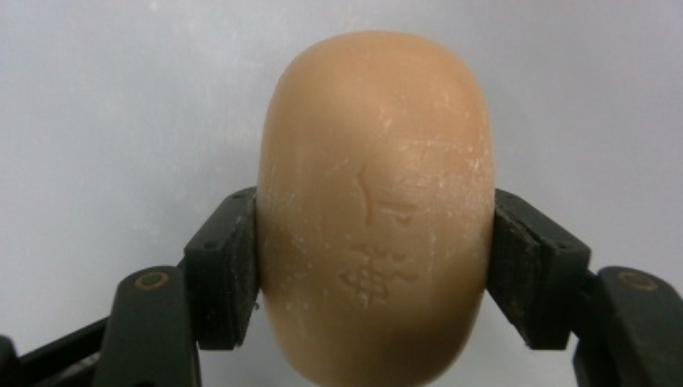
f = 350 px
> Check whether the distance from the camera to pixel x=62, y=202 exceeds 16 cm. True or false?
False
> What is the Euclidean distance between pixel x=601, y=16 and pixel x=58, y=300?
21.4 cm
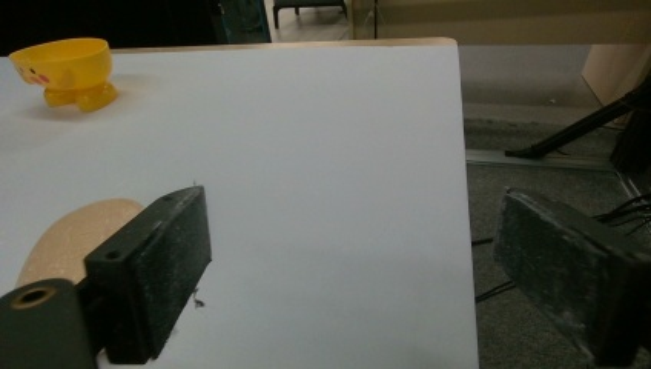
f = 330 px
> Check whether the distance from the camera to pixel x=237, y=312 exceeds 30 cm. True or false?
False
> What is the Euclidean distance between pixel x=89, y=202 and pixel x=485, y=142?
118.3 cm
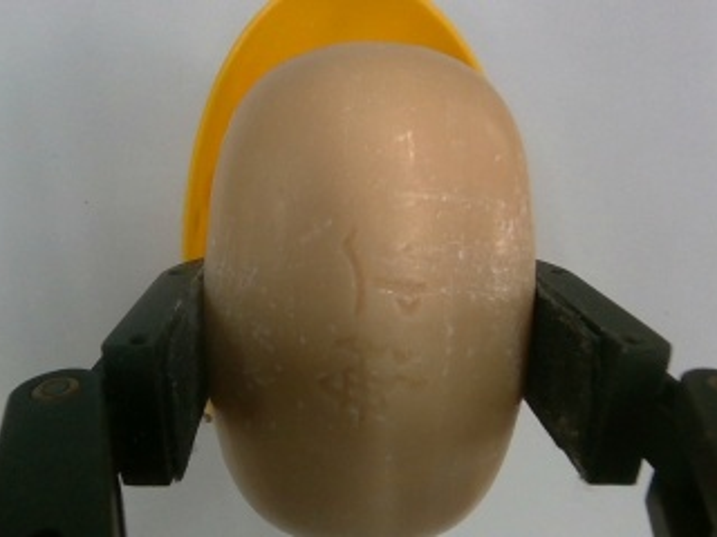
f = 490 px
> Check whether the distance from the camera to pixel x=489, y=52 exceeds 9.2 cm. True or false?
True
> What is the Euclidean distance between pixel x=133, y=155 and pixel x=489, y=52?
12.2 cm
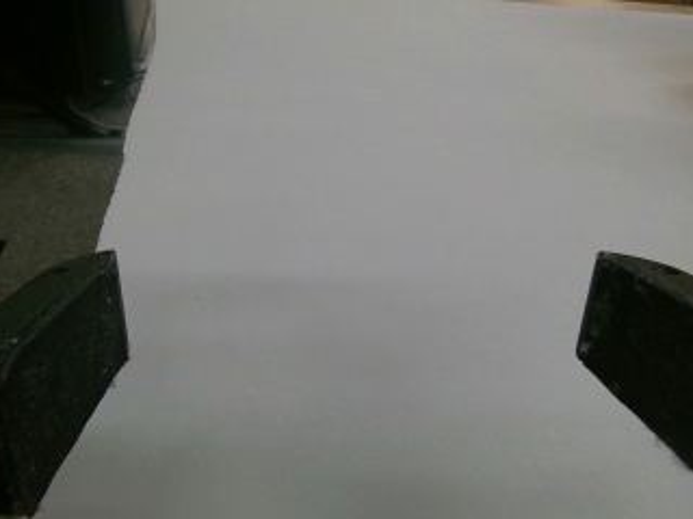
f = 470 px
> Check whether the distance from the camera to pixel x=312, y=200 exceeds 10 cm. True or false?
True
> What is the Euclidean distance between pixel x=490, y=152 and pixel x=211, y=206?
16.5 cm
